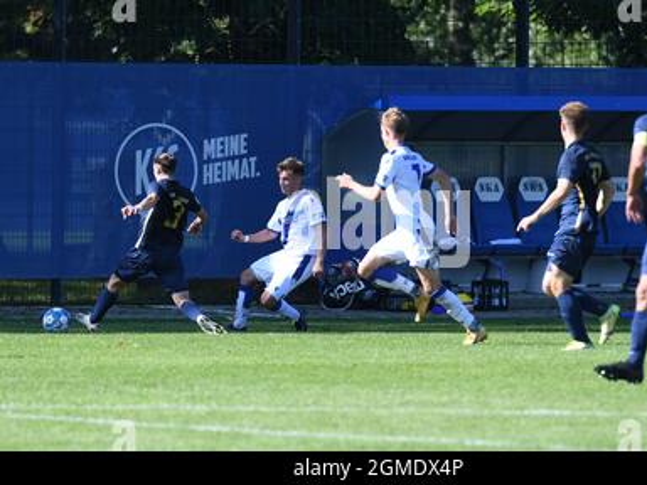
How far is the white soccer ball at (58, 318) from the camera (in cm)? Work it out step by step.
Endpoints: (41, 319), (71, 319)
Real size ≈ 30.5 cm
Apparent size = 71 - 41 = 30 px
Focal length ≈ 2020 px
Depth = focal length * real size / apparent size = 2020 * 30.5 / 30 = 2053.7 cm
